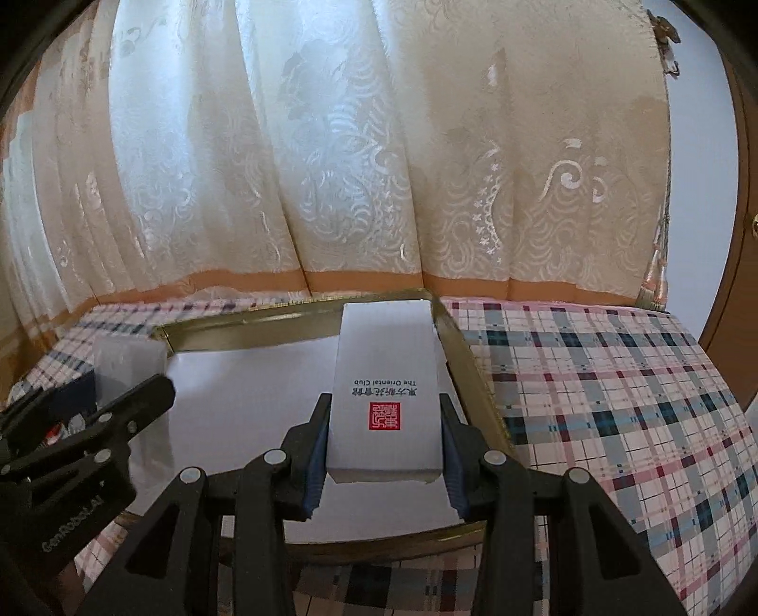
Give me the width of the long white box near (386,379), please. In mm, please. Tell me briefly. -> Maybe 40 mm.
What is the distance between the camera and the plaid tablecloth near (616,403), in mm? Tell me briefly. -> Its depth is about 183 mm.
